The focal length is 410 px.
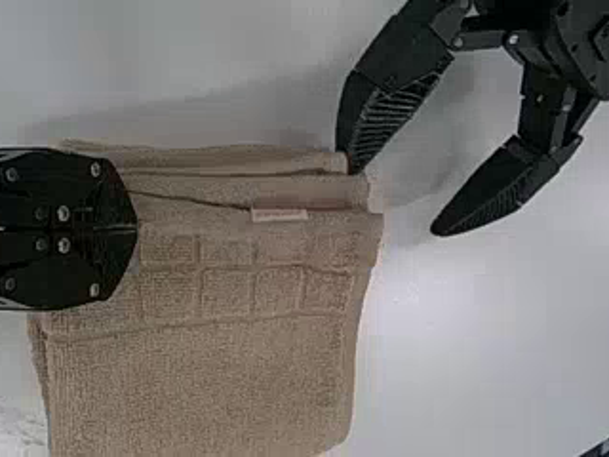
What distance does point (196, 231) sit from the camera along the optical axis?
0.662 ft

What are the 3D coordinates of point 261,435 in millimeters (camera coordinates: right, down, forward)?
(-27, 126, 249)

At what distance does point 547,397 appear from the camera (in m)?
0.43

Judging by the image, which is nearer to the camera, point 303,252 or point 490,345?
point 303,252

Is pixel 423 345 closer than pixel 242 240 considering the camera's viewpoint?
No

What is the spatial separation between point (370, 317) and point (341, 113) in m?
0.16

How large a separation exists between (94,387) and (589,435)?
1.771ft

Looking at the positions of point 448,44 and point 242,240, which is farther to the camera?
point 242,240

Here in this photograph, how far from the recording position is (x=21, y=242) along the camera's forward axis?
0.409 feet

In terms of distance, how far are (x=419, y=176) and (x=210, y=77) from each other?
6.08 inches

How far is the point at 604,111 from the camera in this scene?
345 mm

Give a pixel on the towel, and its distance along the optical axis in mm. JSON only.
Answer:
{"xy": [198, 379], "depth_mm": 232}

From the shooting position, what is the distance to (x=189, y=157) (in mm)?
202

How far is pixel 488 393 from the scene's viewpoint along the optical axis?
1.287 feet

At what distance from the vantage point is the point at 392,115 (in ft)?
0.67

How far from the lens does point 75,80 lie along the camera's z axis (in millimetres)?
189

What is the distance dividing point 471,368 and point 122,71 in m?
0.35

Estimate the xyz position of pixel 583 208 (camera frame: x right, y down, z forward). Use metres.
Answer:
(0.238, -0.017, 0.370)
